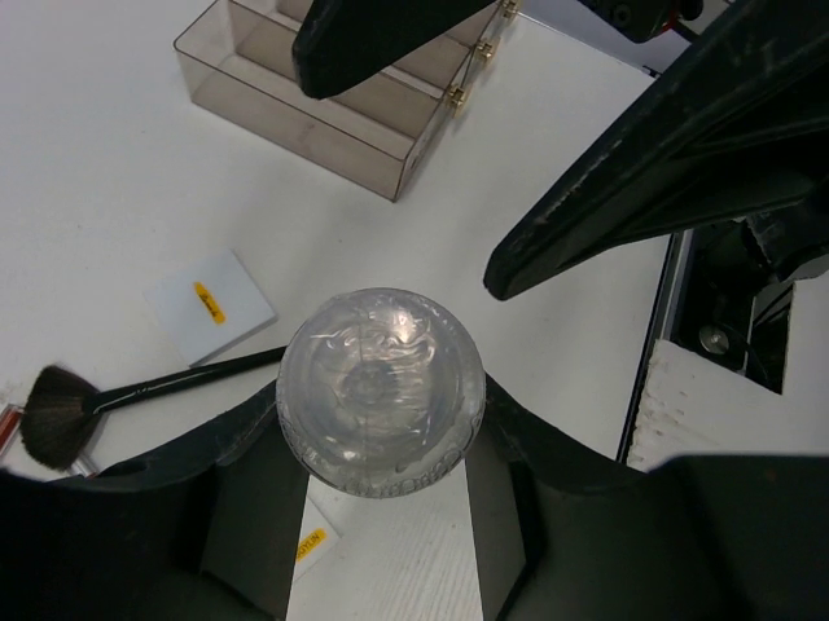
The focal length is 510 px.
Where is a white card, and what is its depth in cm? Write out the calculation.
Location: (209, 304)
Edges: (166, 331), (252, 280)
Span in the image = sqrt((252 - 166)^2 + (331 - 280)^2) = 100 px
True span: about 7.6 cm
Depth = focal length * true span / span in the image = 510 * 7.6 / 100 = 38.8 cm
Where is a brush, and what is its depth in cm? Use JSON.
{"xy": [65, 410], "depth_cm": 34.1}
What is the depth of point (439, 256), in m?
0.456
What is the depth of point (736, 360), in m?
0.461
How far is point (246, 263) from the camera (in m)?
0.422
